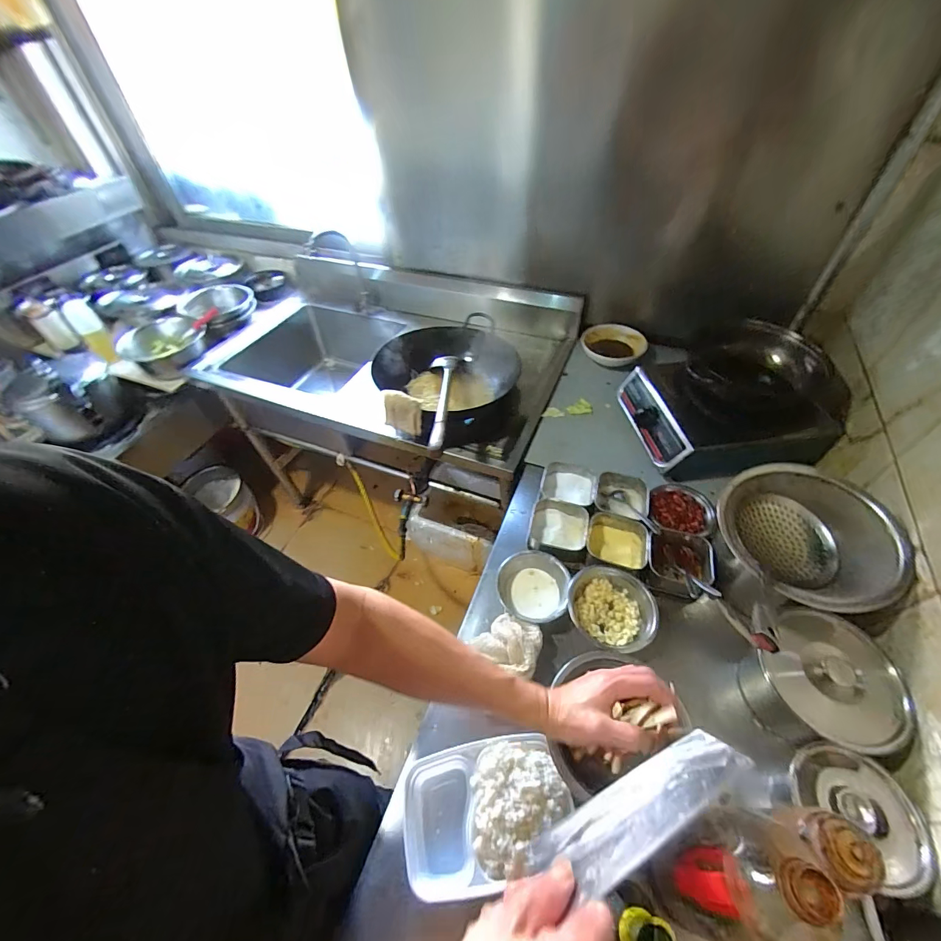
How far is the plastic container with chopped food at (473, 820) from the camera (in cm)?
52.4
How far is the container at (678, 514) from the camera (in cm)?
80.0
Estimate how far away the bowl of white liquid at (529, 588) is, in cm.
73.6
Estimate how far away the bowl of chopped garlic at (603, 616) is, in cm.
67.8
